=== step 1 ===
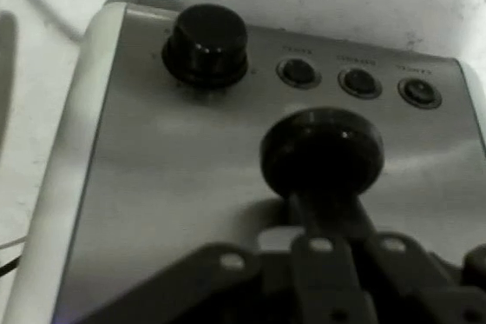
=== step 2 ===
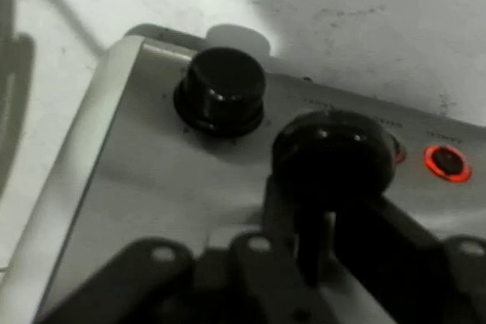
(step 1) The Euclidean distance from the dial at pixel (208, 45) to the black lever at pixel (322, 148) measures 6.2 cm.
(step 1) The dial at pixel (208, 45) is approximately 2.9 cm in width.
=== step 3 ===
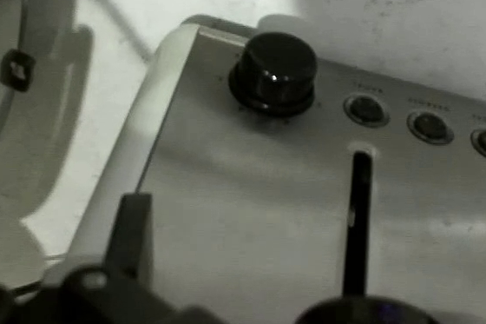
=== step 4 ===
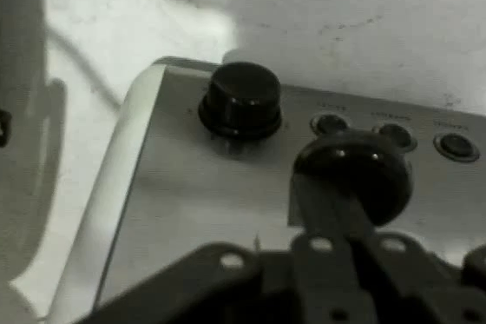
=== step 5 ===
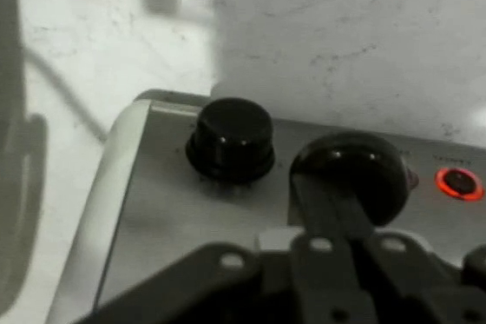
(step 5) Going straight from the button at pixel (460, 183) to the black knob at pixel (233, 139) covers 8.0 cm.
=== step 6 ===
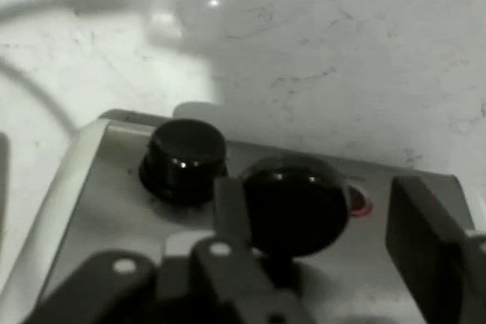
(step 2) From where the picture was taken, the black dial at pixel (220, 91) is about 19.2 cm away.
